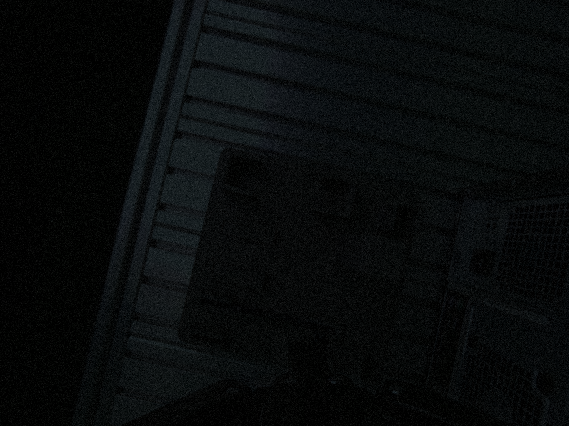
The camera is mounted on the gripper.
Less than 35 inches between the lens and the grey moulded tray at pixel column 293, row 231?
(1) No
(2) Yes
2
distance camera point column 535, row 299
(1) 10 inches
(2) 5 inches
1
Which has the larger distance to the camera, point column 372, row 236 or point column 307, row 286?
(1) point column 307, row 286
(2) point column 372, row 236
1
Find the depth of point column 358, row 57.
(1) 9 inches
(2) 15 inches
2
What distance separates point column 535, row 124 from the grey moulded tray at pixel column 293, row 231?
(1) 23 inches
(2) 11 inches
2
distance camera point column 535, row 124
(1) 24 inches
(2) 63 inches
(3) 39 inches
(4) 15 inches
4
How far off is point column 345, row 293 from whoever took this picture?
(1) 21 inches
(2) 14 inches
2
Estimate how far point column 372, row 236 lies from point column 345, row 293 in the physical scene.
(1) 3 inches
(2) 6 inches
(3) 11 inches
2
